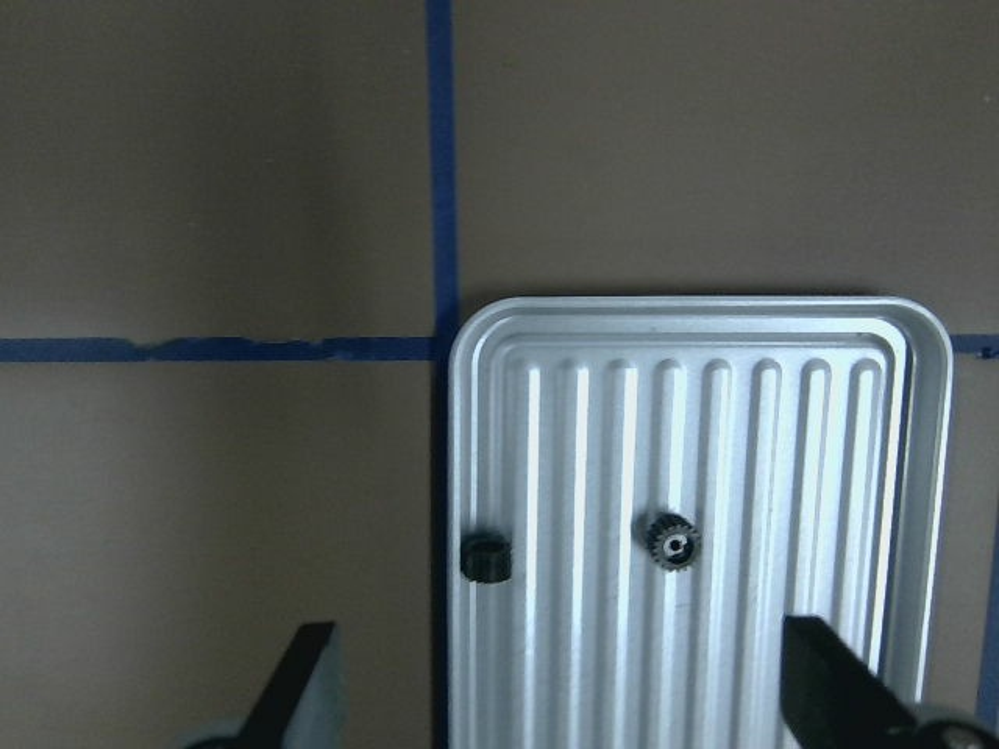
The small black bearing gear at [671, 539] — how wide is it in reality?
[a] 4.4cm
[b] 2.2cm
[b]
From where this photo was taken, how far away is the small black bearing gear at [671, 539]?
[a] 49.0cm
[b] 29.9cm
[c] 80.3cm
[b]
